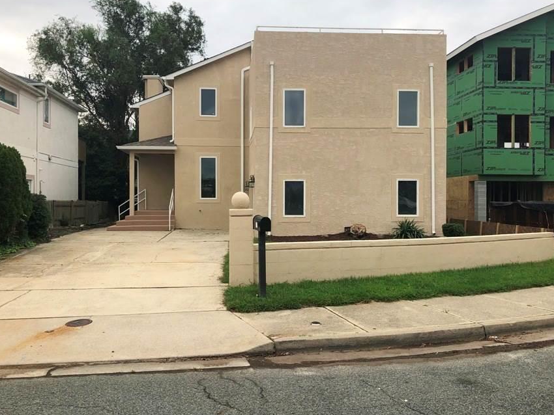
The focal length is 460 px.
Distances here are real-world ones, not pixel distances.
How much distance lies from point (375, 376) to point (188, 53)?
1403 inches

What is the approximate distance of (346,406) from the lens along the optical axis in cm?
402

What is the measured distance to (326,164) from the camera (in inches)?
628

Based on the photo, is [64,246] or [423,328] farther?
[64,246]

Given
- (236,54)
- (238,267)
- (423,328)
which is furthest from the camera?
(236,54)

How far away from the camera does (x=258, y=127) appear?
52.1 feet

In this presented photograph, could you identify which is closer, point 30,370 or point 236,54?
point 30,370

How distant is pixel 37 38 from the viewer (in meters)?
32.6

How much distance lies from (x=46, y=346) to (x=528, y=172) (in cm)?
2369

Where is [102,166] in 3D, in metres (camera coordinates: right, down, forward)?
(-11.80, -2.79, 30.91)

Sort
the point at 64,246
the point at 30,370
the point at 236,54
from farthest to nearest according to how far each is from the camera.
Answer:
the point at 236,54 → the point at 64,246 → the point at 30,370

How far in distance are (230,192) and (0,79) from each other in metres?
10.2

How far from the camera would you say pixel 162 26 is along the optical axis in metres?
33.8

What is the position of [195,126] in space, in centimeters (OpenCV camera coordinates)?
(-352, -351, 1996)

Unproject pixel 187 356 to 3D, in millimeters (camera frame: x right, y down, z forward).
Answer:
(-1009, 1683, 5171)

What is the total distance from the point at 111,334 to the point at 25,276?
15.6 ft

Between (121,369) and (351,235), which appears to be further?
(351,235)

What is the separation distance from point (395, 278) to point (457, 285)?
3.60ft

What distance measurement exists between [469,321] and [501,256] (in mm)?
5007

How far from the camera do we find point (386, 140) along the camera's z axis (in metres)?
16.1

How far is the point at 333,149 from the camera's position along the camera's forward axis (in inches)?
629

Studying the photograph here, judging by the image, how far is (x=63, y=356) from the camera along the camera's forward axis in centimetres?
506

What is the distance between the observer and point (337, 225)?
52.4 feet
